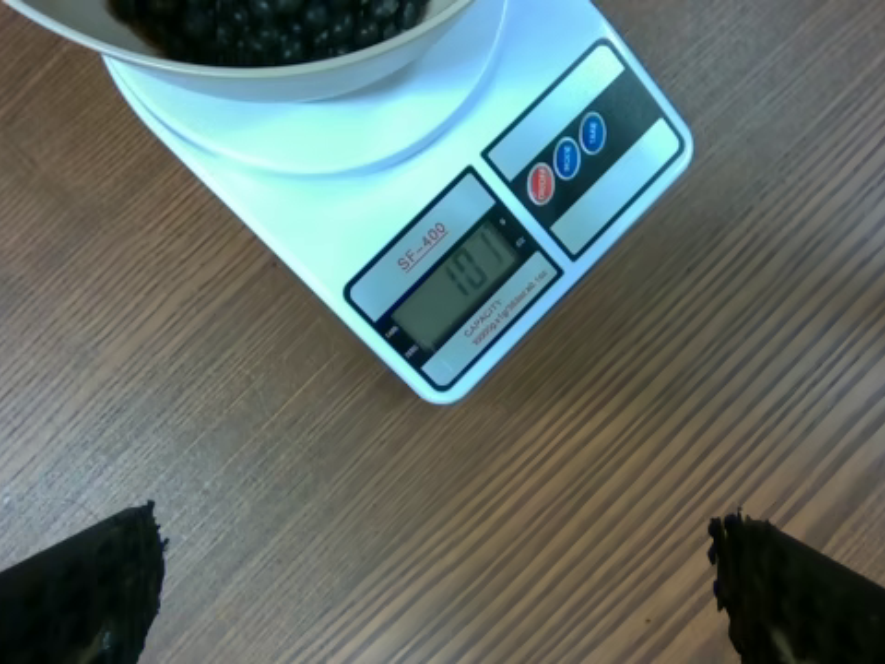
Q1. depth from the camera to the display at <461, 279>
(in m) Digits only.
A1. 0.227

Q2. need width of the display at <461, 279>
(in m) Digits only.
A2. 0.021

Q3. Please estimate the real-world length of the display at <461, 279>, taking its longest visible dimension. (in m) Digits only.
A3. 0.050

